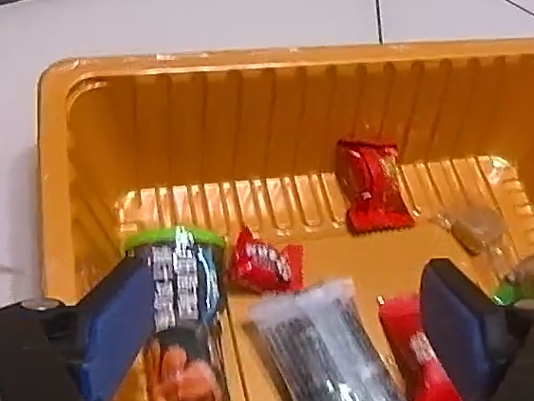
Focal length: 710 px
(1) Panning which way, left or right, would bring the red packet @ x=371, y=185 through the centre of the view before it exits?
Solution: right
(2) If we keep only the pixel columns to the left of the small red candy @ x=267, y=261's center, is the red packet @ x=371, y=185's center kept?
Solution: no
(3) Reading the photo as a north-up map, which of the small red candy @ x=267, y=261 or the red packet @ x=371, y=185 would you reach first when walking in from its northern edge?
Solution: the red packet
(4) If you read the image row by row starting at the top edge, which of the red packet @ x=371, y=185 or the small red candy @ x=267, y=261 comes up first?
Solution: the red packet
